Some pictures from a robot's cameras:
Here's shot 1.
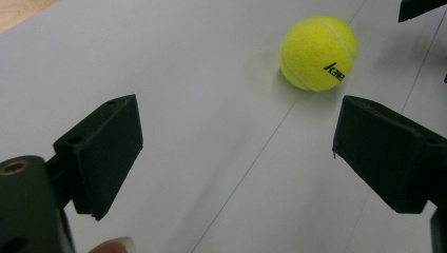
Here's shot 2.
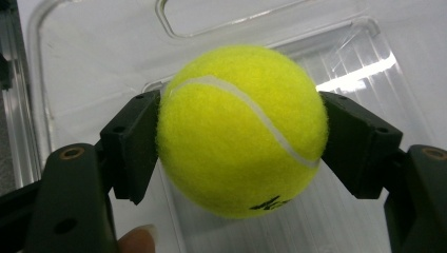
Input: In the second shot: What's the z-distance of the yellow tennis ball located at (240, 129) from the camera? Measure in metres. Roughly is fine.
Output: 0.08
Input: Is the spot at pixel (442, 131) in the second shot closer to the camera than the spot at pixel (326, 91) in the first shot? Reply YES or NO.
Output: YES
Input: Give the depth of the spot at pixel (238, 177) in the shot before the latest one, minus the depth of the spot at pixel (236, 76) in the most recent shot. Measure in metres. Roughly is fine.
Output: 0.11
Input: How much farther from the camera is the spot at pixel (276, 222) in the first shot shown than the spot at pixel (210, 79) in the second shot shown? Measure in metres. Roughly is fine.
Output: 0.09
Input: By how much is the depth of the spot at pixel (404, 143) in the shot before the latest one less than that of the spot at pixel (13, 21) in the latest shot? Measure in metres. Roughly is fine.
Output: 0.09
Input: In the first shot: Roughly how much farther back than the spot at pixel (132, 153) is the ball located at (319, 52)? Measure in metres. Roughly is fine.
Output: 0.09
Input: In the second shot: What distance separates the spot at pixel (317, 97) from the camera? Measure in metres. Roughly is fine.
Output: 0.09
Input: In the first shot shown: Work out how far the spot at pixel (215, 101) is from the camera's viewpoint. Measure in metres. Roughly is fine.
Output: 0.22
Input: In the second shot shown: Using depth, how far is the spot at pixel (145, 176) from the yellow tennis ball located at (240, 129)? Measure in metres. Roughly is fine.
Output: 0.04
